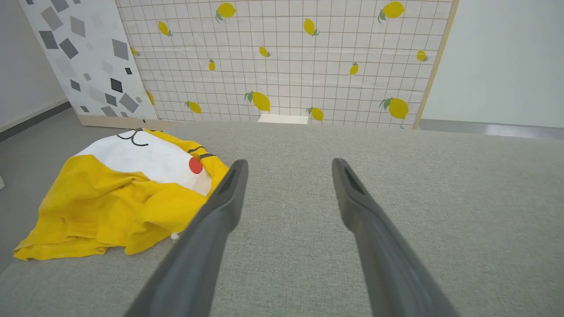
**the point at (186, 69) or the point at (77, 223) nearer to camera
Tell me briefly.**
Looks like the point at (77, 223).

**Give me the range from the camera to the point at (162, 97). Answer in meters. Answer in a sentence.**
The camera is 1.035m from the point at (162, 97).

**In terms of depth, which comes first from the camera: the point at (495, 100) or the point at (413, 145)? Answer in a sentence.**
The point at (413, 145) is closer.

**distance from camera to the point at (360, 79) in meters? Answer in a sentence.**
It's 0.843m away.

**The point at (489, 69) — depth in meters? Answer in a sentence.**
I'd estimate 0.903m.

**Say how far the point at (186, 69) is from the point at (489, 69). Answer in meters. Tell me briefly.**
Approximately 1.338m.

